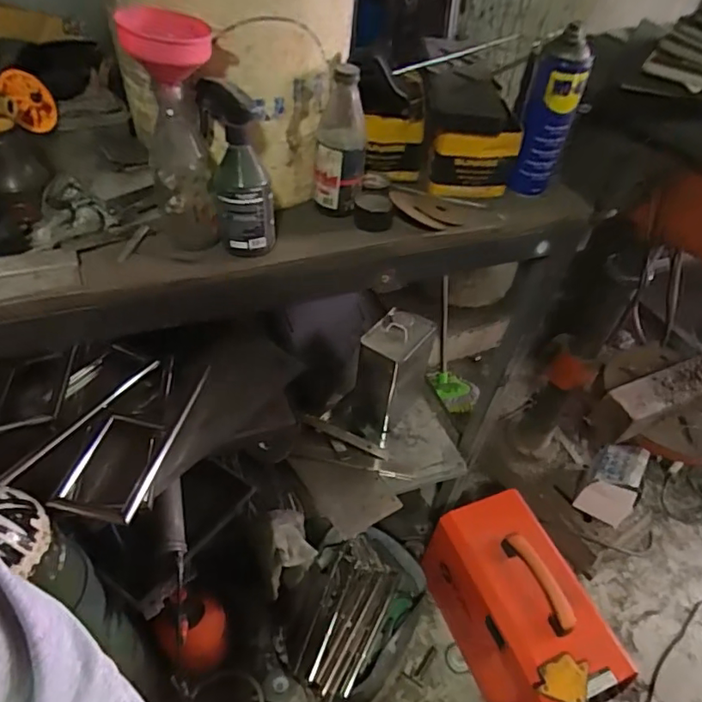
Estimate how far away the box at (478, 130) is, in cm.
76.1
